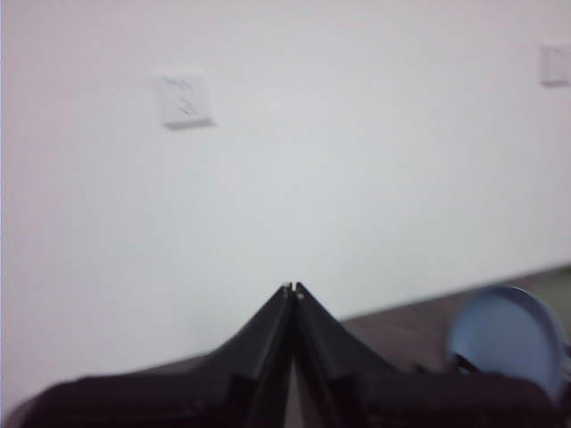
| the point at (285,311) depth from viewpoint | 11 cm |
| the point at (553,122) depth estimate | 94 cm |
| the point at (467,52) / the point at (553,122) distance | 28 cm |
